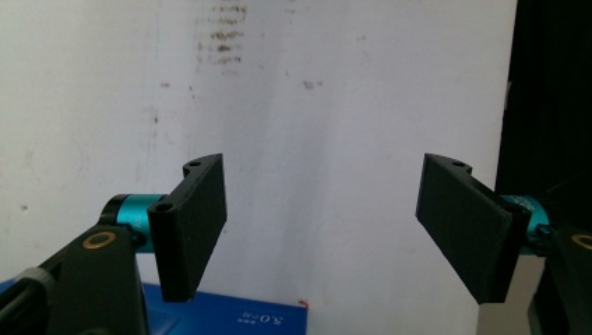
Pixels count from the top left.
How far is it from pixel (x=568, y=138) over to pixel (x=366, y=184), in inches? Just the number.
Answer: 10.7
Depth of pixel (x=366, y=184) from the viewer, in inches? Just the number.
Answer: 10.1
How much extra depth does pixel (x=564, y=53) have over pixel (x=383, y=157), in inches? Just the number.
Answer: 3.7
